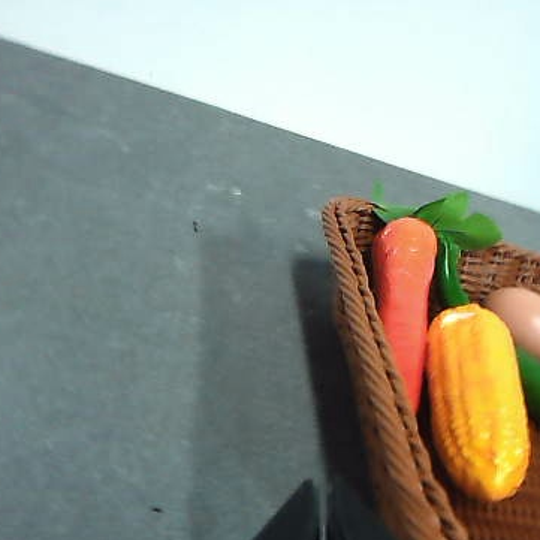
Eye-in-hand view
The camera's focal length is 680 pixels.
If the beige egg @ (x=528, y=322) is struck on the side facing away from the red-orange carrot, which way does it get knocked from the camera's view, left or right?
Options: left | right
left
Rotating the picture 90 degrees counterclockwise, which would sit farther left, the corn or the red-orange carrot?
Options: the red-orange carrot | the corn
the red-orange carrot
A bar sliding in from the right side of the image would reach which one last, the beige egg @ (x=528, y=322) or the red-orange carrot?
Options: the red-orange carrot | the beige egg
the red-orange carrot
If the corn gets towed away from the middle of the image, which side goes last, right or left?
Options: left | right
left
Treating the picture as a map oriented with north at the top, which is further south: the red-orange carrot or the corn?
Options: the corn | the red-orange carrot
the corn
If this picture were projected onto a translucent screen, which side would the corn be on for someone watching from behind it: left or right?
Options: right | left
left
